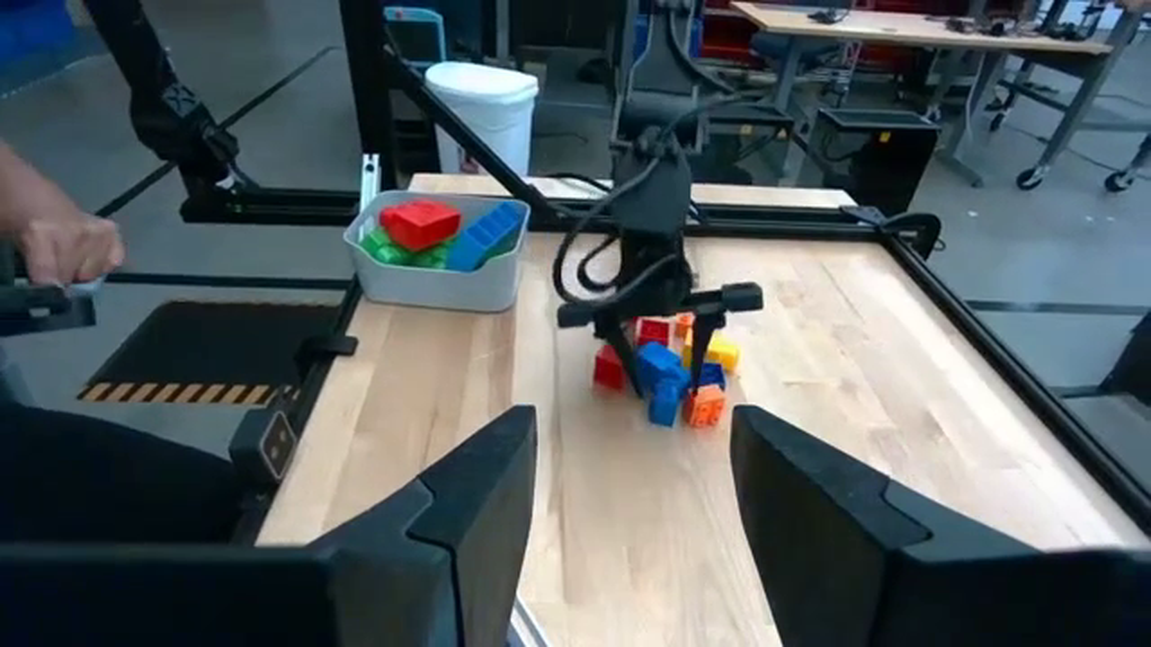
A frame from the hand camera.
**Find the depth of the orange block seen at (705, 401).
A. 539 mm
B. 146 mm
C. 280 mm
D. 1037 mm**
A.

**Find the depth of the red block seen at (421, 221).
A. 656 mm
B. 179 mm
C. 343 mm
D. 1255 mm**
A.

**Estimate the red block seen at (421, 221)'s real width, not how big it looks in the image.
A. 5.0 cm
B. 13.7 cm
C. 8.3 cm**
C.

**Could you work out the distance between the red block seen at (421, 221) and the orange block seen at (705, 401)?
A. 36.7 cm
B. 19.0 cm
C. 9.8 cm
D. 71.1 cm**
A.

